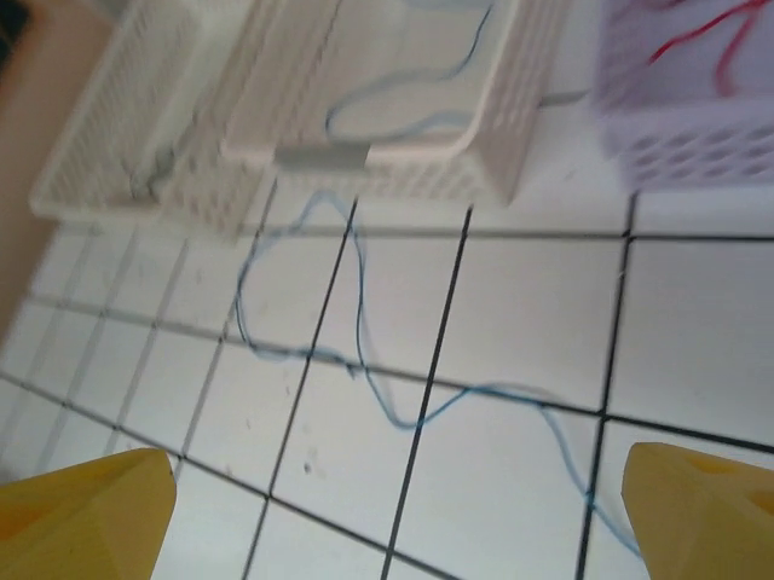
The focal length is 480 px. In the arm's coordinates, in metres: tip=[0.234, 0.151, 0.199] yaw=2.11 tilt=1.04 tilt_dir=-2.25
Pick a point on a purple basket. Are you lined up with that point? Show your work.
Purple basket: at (675, 133)
Going straight down, the gripper lands at: (584, 510)
Offset right in the picture ≈ 0.080 m
Offset up in the picture ≈ 0.144 m
Picture right, in the arm's axes = (cos(yaw), sin(yaw)) = (cos(2.11), sin(2.11)) = (-0.513, 0.858)
Picture up, in the arm's axes = (-sin(yaw), cos(yaw)) = (-0.858, -0.513)
Move = offset right × picture right + offset up × picture up = 0.080 × (-0.513, 0.858) + 0.144 × (-0.858, -0.513) = (-0.165, -0.005) m
Target = tip + move = (0.234, 0.151) + (-0.165, -0.005) = (0.069, 0.146) m
Distance to move = √((-0.165)² + (-0.005)²) = 0.165 m
Lined up (within 0.02 m)? 0.165 ≥ 0.02, so no
